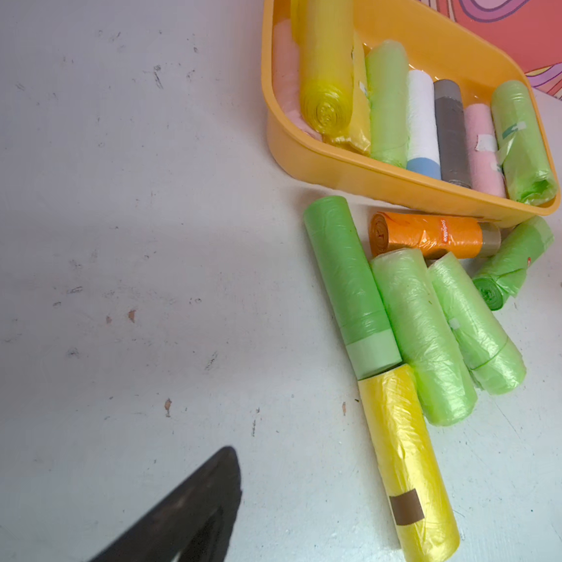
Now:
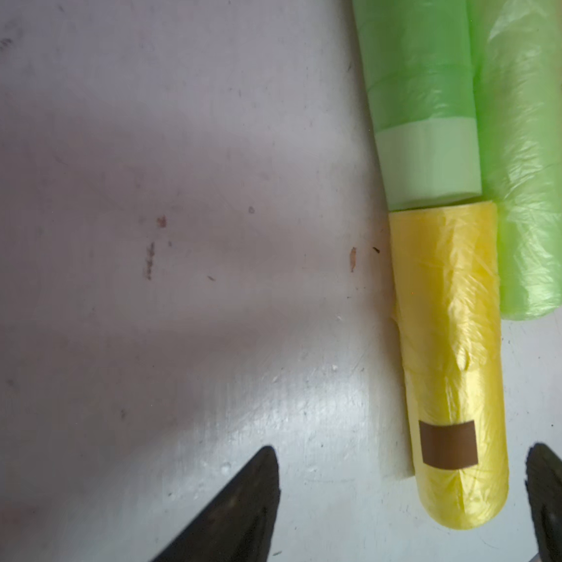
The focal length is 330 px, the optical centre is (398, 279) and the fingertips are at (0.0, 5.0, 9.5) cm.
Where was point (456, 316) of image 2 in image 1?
[392, 428]
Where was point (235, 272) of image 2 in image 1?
[287, 427]
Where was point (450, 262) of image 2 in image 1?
[384, 401]
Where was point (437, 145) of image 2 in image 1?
[373, 347]
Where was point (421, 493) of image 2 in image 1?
[404, 552]
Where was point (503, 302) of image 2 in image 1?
[432, 415]
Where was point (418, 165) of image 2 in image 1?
[366, 357]
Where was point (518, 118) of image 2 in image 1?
[411, 321]
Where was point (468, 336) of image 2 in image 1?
[401, 438]
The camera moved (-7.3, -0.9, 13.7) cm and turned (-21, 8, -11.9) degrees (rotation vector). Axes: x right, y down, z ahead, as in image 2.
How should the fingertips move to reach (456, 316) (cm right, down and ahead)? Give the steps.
In image 1: (392, 428)
Lens distortion: small
Without the rotation = (392, 428) rotated by (21, -8, 11.9) degrees = (331, 291)
Parallax in x = 331 − 456 = -125 px
Pixels from centre = 331 − 398 = -67 px
Depth = (focal length × move right − pixels from centre × move ahead) / parallax = (330 × (-7.3) − (-67) × 13.7) / (-125) = (-2409 − (-917.9)) / (-125) = -1491.1 / (-125) = 11.9 cm
Right of the camera = (x − centre x) × depth / focal length = (456 − 398) × 11.9 / 330 = 2.1 cm
Down from the camera = (y − centre y) × depth / focal length = (316 − 279) × 11.9 / 330 = 1.3 cm
From the fingertips = (right, down, depth) − fingertips = (2.1, 1.3, 11.9) − (0.0, 5.0, 9.5) = (2.1, -3.7, 2.4) cm
Between the fingers? no
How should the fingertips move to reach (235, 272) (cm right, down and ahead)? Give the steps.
In image 1: (287, 427)
Lens distortion: small
Without the rotation = (287, 427) rotated by (21, -8, 11.9) degrees = (228, 273)
Parallax in x = 228 − 235 = -7 px, too small to triangulate
Depth by eye ≈ 11.1 cm
Right of the camera = (x − centre x) × depth / focal length = (235 − 398) × 11.1 / 330 = -5.5 cm
Down from the camera = (y − centre y) × depth / focal length = (272 − 279) × 11.1 / 330 = -0.2 cm
From the fingertips = (right, down, depth) − fingertips = (-5.5, -0.2, 11.1) − (0.0, 5.0, 9.5) = (-5.5, -5.2, 1.6) cm
Between the fingers? no
